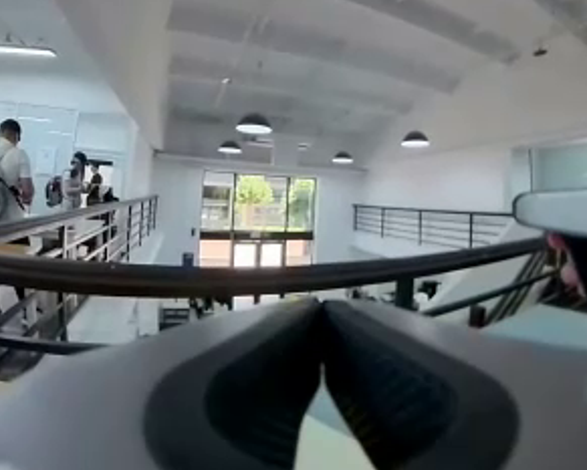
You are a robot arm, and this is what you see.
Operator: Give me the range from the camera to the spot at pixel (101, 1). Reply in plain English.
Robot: It's about 1.30 m away.
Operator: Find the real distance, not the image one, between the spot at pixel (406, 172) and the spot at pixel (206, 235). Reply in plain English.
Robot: They're about 4.94 m apart.
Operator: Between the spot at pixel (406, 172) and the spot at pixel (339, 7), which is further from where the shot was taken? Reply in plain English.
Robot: The spot at pixel (406, 172) is further away.
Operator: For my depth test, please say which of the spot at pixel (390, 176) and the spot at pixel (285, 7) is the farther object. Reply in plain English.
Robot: The spot at pixel (390, 176), I'd say.
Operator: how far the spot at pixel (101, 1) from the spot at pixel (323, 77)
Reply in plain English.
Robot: Roughly 4.50 m in a straight line.
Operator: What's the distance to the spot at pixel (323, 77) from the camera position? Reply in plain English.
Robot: That's 5.11 m.
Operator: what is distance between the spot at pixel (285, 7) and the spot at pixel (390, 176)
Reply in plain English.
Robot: The distance is about 4.86 m.
